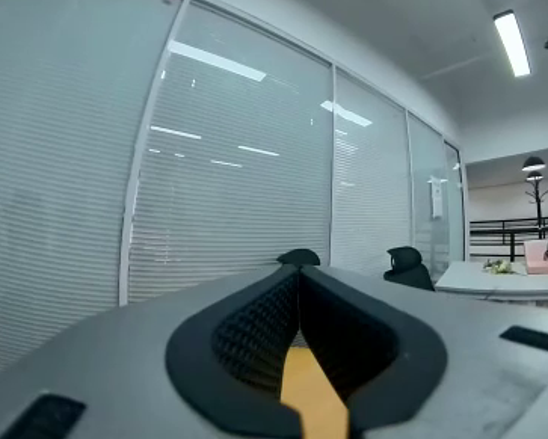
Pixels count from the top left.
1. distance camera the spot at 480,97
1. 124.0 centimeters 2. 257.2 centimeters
2
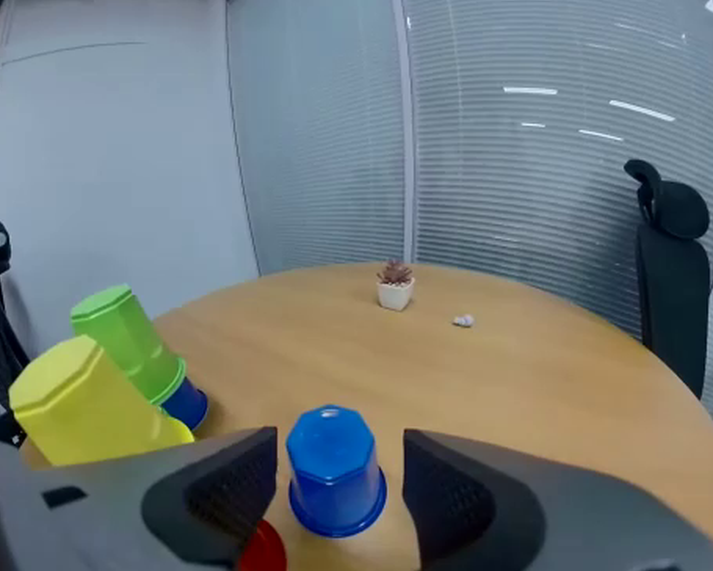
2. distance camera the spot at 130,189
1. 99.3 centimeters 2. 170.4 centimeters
1
